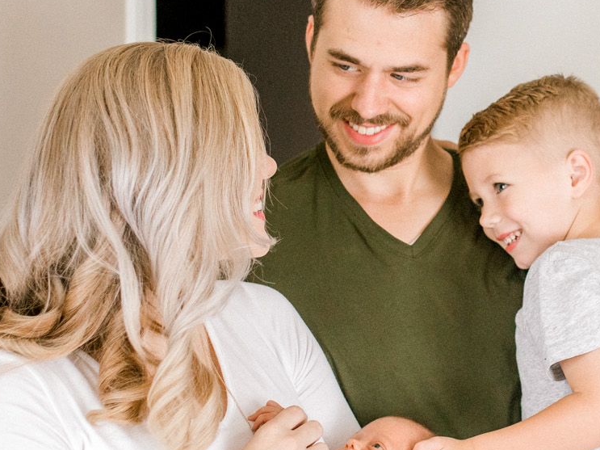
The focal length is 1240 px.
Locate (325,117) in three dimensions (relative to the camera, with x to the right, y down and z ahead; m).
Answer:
(0.03, -0.14, 1.64)

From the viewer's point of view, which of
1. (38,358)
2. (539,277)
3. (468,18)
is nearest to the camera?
(38,358)

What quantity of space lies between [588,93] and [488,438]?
0.49 meters

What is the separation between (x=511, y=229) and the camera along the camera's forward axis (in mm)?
1549

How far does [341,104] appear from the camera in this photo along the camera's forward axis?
161cm

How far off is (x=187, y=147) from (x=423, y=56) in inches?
22.7

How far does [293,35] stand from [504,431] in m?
2.13

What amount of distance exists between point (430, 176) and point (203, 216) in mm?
633

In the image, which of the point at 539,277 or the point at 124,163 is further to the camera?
the point at 539,277

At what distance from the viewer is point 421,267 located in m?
1.62

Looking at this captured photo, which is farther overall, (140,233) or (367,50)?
(367,50)

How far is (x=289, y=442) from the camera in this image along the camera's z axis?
1.10 metres

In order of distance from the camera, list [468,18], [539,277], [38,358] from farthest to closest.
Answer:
1. [468,18]
2. [539,277]
3. [38,358]

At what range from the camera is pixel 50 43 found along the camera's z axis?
2156 millimetres

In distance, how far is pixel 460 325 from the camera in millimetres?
1611

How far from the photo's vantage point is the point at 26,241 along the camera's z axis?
3.76 ft

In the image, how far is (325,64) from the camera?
5.36ft

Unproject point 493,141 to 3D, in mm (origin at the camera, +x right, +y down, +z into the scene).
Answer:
(239, -103, 1526)

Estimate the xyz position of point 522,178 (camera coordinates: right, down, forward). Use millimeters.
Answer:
(274, -58, 1514)

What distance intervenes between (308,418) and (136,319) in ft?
0.71

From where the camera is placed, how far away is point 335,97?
63.6 inches

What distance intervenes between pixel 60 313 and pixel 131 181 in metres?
0.13
